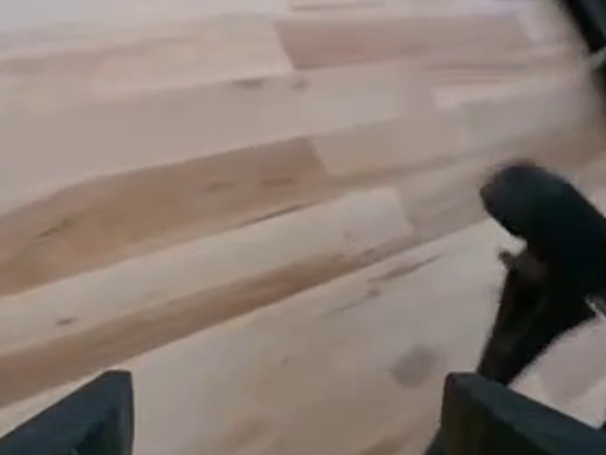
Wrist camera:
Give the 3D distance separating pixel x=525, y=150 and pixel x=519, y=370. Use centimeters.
29.5 cm
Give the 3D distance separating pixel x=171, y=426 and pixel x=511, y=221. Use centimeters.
17.8 cm
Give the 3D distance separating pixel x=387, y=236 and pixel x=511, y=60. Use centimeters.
26.2 cm
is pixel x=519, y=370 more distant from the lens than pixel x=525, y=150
no
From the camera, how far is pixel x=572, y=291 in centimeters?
31.7 cm
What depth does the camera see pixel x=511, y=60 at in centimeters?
62.6 cm
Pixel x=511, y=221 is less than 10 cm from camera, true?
no
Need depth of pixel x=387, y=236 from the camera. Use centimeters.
44.7 cm
